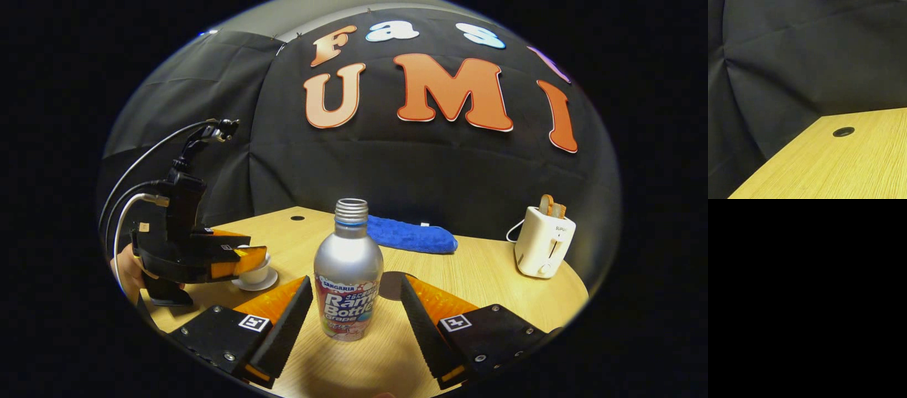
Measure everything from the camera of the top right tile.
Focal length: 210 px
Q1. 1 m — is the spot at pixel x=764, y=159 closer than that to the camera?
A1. Yes

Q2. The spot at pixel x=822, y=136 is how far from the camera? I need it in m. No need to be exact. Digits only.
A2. 0.54

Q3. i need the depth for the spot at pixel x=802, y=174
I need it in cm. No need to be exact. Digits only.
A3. 37

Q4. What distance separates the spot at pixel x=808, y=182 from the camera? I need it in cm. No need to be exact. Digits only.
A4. 34

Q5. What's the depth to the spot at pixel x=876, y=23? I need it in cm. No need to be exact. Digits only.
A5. 47

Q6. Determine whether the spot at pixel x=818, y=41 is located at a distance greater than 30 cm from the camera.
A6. Yes

